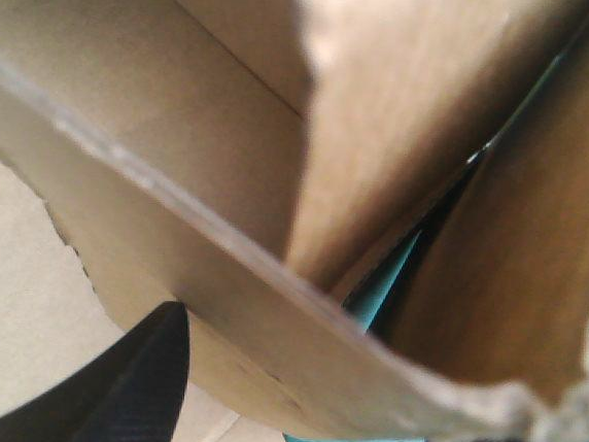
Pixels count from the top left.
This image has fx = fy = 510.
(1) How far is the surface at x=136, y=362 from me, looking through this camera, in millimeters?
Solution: 90
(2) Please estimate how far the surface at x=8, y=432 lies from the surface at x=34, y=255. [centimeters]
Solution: 18.2
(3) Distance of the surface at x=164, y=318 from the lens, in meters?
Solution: 0.107
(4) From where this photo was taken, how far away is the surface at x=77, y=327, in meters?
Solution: 0.221
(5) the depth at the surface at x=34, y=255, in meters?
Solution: 0.232
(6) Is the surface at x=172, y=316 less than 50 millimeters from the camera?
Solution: No
